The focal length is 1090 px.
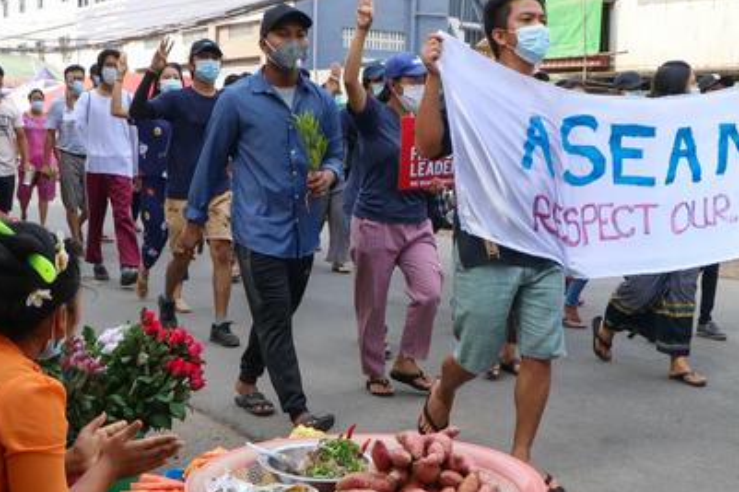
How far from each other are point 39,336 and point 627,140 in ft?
11.2

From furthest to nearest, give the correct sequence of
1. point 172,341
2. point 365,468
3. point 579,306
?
1. point 579,306
2. point 172,341
3. point 365,468

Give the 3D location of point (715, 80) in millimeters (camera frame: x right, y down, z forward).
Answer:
(2673, -1279, 8369)

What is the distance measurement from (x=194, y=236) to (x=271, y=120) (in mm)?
1177

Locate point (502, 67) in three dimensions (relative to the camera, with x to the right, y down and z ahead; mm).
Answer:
(573, -771, 4712)

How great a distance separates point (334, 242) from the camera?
36.9ft

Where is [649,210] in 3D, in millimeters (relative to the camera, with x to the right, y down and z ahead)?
(1371, -171, 5296)

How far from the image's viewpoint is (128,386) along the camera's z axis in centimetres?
369

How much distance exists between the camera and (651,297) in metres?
6.78

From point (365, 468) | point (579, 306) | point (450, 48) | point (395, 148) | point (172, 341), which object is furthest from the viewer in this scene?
point (579, 306)

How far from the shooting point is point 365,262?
257 inches

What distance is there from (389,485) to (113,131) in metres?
7.36

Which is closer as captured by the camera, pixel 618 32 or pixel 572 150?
pixel 572 150

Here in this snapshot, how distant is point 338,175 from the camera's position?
222 inches

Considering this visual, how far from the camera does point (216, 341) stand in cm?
763

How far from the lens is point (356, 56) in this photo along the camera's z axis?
18.0 feet

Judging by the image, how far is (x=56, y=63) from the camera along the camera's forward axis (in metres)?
48.4

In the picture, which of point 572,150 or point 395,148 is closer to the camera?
point 572,150

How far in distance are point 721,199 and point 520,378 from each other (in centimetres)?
170

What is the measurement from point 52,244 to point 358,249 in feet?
13.0

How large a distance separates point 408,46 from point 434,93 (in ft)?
93.6

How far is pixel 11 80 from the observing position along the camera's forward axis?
40696 millimetres

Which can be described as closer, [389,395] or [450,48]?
[450,48]
